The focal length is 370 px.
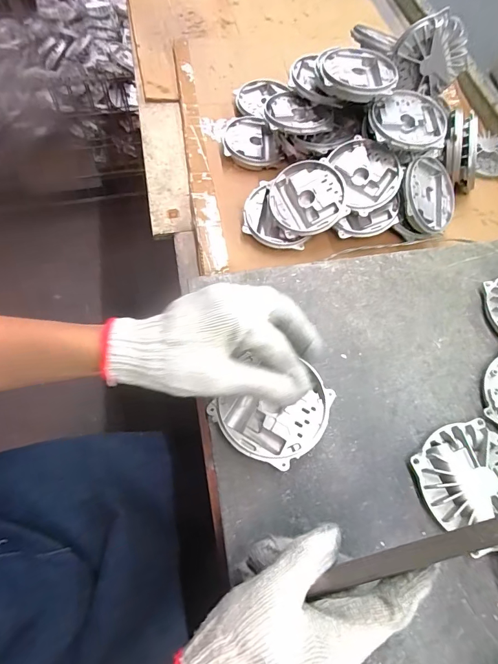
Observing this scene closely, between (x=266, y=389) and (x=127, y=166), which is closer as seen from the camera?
(x=266, y=389)

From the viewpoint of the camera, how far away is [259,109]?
0.682m

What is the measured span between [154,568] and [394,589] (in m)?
0.283

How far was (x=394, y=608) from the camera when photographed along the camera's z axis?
0.245m

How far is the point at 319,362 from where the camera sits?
409 mm

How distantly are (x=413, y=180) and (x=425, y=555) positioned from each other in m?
0.473

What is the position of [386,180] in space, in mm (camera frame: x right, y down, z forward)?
(200, -221, 545)

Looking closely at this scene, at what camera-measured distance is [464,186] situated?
0.634 meters

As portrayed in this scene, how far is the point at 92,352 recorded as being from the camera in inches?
11.70

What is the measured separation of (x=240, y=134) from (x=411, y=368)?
0.484 meters

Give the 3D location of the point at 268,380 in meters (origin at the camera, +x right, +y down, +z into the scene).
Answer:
(0.015, 0.038, 0.293)

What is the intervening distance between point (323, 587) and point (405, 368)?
23.7 centimetres

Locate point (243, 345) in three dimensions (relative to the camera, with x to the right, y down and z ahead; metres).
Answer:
(-0.004, 0.010, 0.289)

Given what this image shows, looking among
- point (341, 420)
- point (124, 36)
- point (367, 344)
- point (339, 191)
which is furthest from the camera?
point (124, 36)

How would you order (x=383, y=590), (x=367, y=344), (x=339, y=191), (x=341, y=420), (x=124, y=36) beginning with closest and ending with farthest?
(x=383, y=590), (x=341, y=420), (x=367, y=344), (x=339, y=191), (x=124, y=36)

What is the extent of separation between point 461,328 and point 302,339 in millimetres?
242

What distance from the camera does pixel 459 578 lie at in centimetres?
32.9

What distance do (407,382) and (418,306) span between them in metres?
0.103

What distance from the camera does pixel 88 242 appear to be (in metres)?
1.495

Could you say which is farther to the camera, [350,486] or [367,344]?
[367,344]

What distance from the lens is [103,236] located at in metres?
1.497

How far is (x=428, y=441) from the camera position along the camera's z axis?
1.214 feet

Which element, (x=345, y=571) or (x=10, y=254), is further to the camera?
(x=10, y=254)
